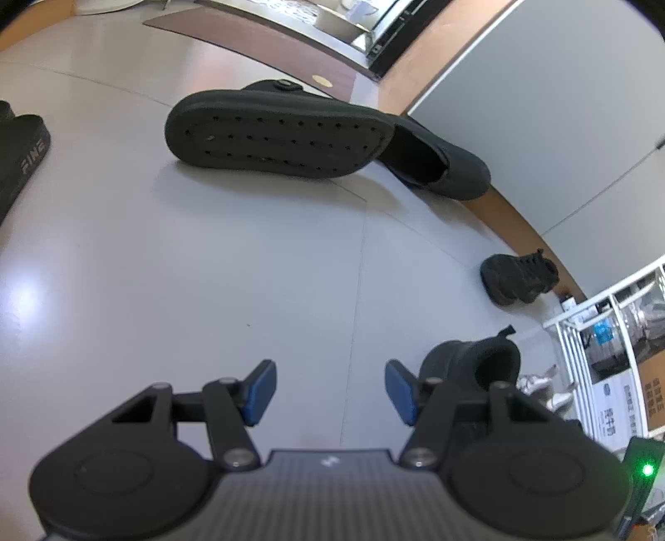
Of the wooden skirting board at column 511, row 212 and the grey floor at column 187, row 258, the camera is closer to the grey floor.
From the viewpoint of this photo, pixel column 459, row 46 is 38.5 centimeters away.
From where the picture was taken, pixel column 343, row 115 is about 31.5 centimeters away.
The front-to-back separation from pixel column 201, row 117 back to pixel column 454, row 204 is 39.1 centimeters.
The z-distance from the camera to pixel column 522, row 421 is 7.2 centimeters.
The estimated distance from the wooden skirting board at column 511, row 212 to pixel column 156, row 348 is 75.7 centimeters.
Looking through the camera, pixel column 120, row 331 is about 20.1 centimeters away.
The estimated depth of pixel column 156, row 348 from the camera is 21.2 centimeters.
